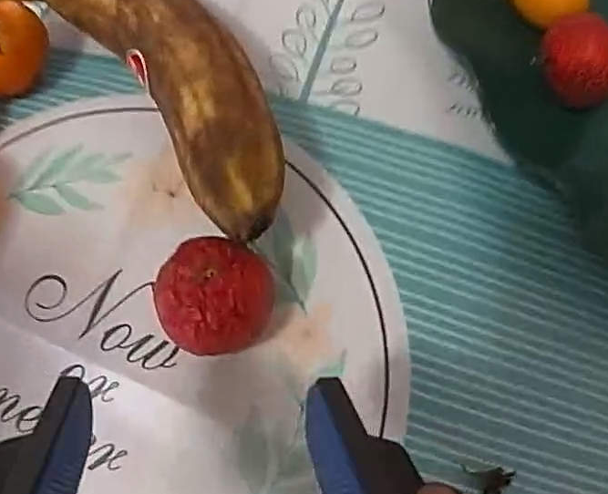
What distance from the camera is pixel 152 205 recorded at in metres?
0.184

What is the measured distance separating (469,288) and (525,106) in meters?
0.063

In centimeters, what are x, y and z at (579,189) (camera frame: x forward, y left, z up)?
(15.7, -8.6, 1.7)

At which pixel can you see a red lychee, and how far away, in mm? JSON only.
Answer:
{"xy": [215, 295], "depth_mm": 147}

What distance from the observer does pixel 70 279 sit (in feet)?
0.576

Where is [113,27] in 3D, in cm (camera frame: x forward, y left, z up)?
(17.7, 6.5, 7.8)

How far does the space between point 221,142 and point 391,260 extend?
0.066 m

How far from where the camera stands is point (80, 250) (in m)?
0.179

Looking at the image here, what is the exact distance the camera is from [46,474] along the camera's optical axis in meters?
0.077

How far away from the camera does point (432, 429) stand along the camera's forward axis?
15.8 cm

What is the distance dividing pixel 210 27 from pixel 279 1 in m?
0.057

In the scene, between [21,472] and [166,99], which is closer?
[21,472]

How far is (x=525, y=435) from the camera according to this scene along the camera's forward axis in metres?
0.156

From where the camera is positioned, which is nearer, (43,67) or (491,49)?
(491,49)

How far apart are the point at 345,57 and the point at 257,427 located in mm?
135

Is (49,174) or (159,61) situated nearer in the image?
(159,61)

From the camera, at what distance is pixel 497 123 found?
0.163 metres

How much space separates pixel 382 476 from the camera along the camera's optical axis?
8.7cm
